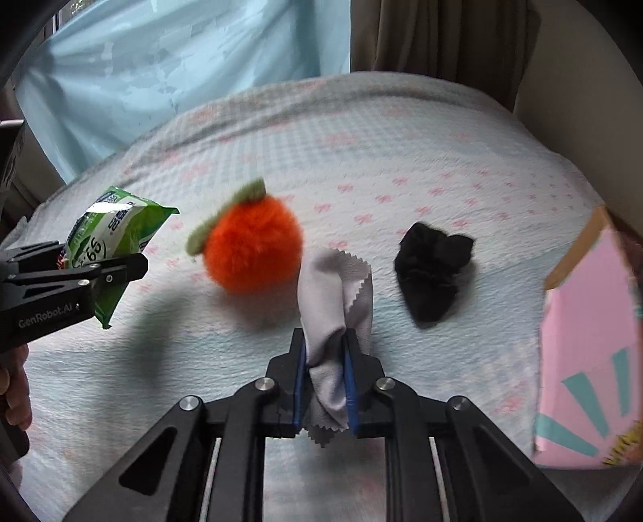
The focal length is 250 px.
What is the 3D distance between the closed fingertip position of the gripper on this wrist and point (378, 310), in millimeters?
55

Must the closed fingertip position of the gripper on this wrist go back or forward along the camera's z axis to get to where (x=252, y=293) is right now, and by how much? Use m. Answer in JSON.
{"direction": "forward", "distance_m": 0.051}

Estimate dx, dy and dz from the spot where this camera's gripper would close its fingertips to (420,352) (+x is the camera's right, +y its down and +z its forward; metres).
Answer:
(0.064, 0.014, 0.019)

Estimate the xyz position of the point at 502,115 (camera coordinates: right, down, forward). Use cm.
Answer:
(44.7, -39.8, 38.6)

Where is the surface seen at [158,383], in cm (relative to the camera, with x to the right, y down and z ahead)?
(-12.3, 8.1, 14.2)

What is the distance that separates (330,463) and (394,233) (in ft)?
0.593

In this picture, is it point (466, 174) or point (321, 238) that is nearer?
point (321, 238)

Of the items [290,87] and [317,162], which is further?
[290,87]

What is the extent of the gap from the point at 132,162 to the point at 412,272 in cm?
49.2

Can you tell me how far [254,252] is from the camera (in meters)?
0.144

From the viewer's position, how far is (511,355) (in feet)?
0.444

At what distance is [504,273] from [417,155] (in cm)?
18.2

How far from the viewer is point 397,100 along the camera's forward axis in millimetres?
360

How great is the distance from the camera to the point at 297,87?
0.352 meters

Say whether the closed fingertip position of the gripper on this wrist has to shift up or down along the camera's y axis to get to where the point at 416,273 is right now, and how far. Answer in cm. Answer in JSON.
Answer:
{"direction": "up", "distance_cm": 3.8}

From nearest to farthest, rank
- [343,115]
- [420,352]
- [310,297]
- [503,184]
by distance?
[310,297]
[420,352]
[503,184]
[343,115]

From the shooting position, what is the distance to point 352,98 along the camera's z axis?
353 millimetres

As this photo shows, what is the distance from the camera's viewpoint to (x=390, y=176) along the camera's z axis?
0.247 metres

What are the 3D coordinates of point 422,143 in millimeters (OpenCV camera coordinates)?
(140, -184, 286)

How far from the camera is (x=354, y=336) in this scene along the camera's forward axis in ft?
0.340

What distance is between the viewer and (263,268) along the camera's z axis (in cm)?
15.0

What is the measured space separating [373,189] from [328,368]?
7.64 inches

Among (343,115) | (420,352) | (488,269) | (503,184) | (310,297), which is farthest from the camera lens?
(343,115)

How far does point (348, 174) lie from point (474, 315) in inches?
7.45

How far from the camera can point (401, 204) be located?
222 millimetres

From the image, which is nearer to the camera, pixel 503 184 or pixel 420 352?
pixel 420 352

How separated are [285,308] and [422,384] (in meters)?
0.106
